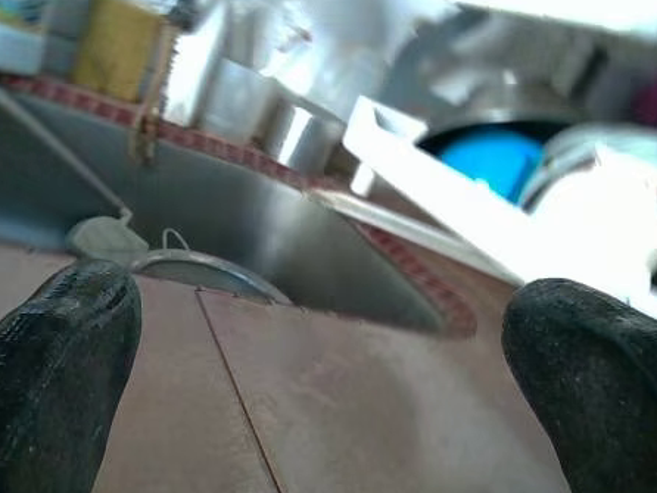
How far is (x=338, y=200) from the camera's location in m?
0.560

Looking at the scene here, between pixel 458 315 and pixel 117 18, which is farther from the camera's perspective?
pixel 117 18

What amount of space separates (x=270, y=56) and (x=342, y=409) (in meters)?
0.442

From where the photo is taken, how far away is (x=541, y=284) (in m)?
0.099

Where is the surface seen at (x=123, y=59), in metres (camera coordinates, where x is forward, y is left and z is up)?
(0.573, 0.204, 0.186)

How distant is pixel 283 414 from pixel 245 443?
27mm

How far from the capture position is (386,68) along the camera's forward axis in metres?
0.674

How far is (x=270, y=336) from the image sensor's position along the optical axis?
27.3 centimetres

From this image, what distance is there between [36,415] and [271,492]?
13.6cm

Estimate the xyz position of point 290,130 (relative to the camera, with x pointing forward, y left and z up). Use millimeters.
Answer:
(643, 41, 127)

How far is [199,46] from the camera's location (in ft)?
1.864

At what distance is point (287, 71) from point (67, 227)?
10.84 inches

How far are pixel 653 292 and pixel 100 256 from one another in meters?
0.453

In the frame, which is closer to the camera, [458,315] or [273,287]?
[458,315]

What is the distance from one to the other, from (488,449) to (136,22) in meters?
0.497

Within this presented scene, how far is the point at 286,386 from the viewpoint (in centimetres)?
23.9

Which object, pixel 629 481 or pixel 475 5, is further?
pixel 475 5

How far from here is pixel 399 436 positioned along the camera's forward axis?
24.4cm

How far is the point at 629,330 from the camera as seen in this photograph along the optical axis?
7.9 centimetres

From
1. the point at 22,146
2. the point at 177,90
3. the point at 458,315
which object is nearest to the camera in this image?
the point at 458,315

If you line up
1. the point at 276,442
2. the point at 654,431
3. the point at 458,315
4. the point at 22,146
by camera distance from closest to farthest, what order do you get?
the point at 654,431, the point at 276,442, the point at 458,315, the point at 22,146

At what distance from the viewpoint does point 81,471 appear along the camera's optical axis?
76 mm

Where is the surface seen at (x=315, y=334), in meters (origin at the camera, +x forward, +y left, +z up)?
(0.295, 0.006, -0.044)
